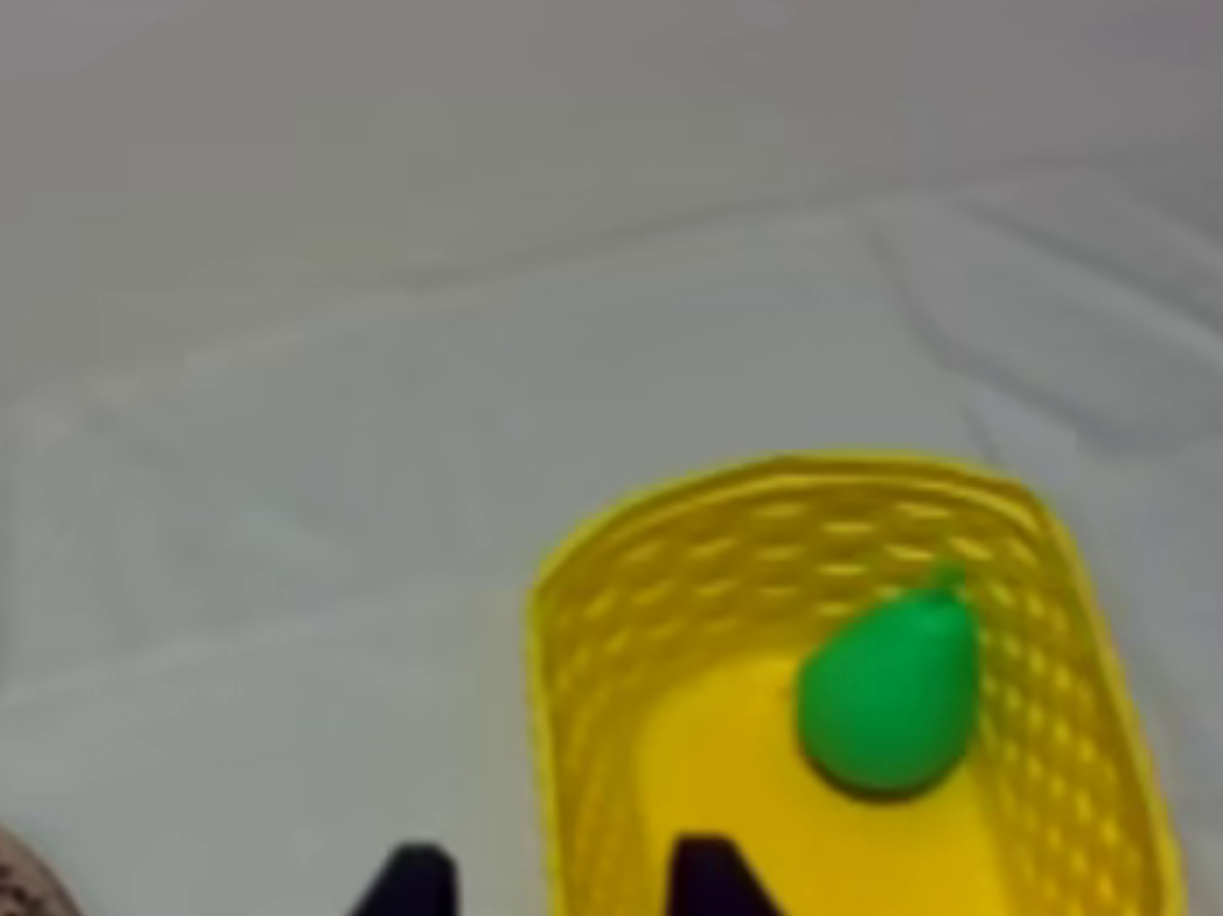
From the image, the width of the pear is estimated at 6 cm.
